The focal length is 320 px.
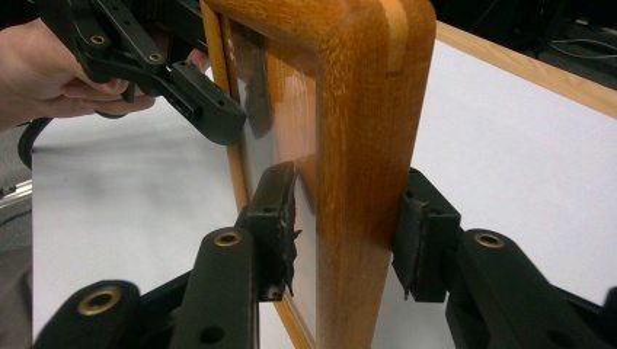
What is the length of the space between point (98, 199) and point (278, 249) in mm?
270

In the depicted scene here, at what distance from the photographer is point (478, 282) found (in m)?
0.06

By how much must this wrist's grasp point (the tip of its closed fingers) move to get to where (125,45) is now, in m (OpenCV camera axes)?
(-0.092, -0.065, 0.031)

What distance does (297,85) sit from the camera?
0.08m

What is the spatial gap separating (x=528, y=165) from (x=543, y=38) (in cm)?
156.9

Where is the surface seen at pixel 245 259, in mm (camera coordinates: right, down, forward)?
(-12, 17, 62)

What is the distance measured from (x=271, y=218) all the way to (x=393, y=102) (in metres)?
0.04

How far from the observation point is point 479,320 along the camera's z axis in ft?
0.21

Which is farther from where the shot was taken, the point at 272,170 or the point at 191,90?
the point at 191,90

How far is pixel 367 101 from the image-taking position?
6.4 centimetres

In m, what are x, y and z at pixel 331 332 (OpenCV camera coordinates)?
(0.007, 0.049, 0.097)

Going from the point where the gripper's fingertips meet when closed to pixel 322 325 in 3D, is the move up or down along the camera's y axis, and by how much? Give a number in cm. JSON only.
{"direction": "down", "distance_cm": 4.0}

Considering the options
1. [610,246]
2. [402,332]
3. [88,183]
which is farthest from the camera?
[88,183]

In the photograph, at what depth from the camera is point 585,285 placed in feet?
0.65

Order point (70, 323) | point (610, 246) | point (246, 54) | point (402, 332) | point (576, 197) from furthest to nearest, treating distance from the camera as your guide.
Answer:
1. point (576, 197)
2. point (610, 246)
3. point (402, 332)
4. point (246, 54)
5. point (70, 323)

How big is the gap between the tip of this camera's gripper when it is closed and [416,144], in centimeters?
21.0

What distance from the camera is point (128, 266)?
0.753 ft

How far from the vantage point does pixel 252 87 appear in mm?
131

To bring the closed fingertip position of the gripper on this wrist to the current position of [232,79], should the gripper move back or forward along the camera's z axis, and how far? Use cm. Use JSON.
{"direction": "forward", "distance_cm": 5.1}

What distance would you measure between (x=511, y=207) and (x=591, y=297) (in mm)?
72

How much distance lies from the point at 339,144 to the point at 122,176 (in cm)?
29.0

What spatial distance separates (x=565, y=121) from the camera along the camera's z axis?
0.31 m

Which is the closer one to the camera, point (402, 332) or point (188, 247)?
point (402, 332)

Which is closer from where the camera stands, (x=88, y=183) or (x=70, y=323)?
(x=70, y=323)

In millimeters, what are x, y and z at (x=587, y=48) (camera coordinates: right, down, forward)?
(1377, -619, 1552)

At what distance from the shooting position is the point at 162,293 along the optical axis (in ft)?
0.22

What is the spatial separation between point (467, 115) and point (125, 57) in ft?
1.00
